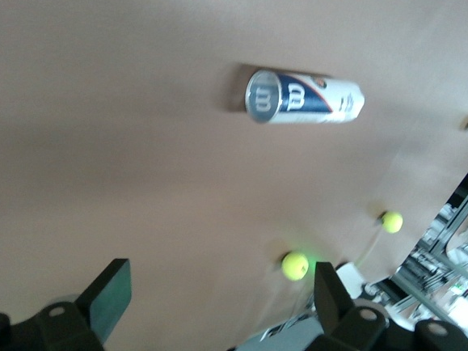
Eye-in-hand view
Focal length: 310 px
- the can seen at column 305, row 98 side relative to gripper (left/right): Right.
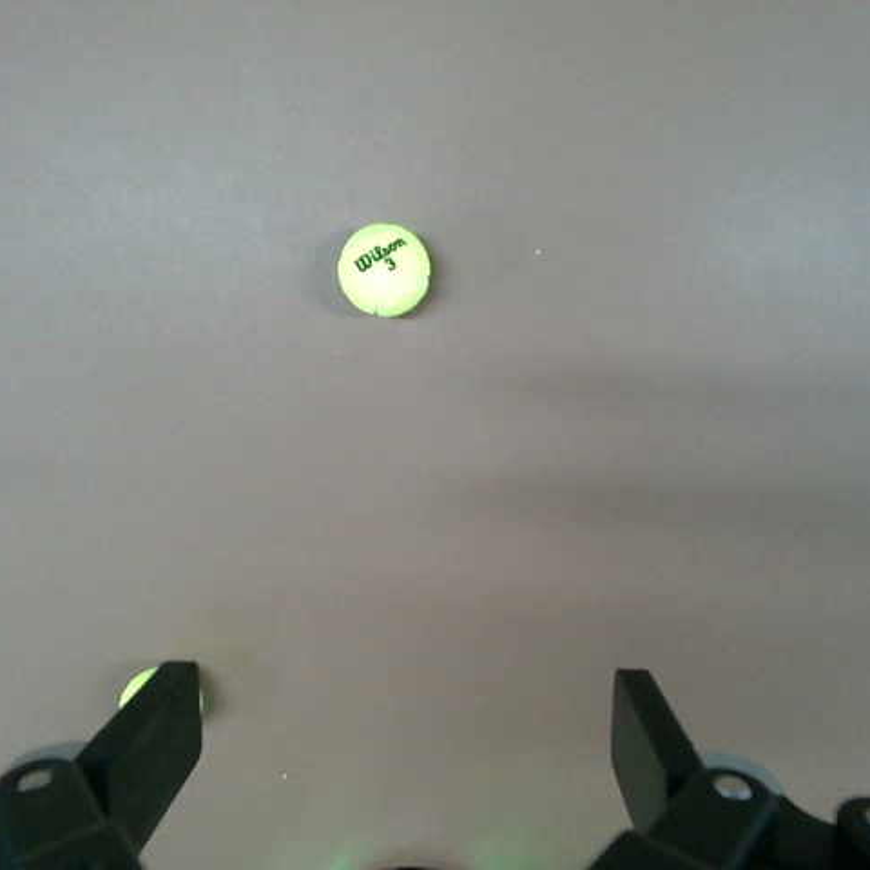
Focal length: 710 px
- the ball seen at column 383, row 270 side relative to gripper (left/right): Left.
